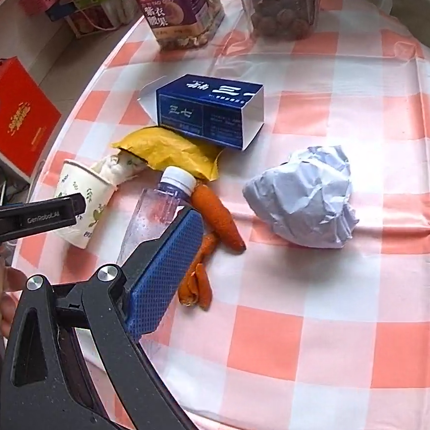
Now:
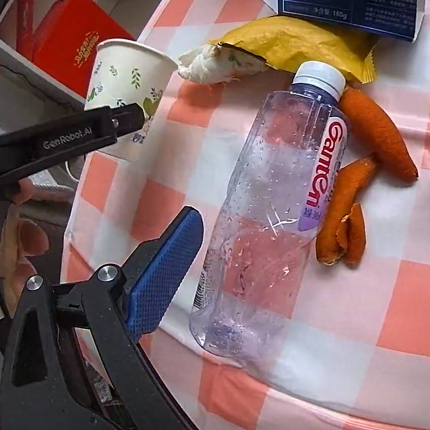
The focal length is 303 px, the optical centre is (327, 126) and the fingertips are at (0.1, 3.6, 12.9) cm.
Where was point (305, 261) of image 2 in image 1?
[175, 303]
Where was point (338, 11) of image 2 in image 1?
[194, 127]
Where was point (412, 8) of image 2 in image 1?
[239, 126]
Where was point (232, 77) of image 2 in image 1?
[132, 176]
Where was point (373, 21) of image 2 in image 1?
[216, 136]
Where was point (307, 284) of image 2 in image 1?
[177, 320]
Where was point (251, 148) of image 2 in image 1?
[136, 225]
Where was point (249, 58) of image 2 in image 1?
[137, 160]
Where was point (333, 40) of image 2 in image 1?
[191, 148]
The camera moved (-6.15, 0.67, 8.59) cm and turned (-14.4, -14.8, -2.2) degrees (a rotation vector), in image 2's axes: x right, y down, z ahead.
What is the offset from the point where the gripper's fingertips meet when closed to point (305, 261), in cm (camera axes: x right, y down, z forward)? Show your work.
Same point in image 1: (175, 303)
Lens distortion: too large to triangulate
Depth ≈ 17.5 cm
Right of the camera ≈ -1.3 cm
Down from the camera ≈ 8.4 cm
From the fingertips = (right, down, depth) − fingertips = (-1.3, 8.4, 17.5) − (0.1, 3.6, 12.9) = (-1.4, 4.8, 4.6) cm
Between the fingers? no
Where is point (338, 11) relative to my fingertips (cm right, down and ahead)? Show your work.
Same point in image 1: (194, 127)
Lens distortion: too large to triangulate
Depth ≈ 20.1 cm
Right of the camera ≈ 0.8 cm
Down from the camera ≈ -8.1 cm
From the fingertips = (right, down, depth) − fingertips = (0.8, -8.1, 20.1) − (0.1, 3.6, 12.9) = (0.7, -11.7, 7.2) cm
Between the fingers? no
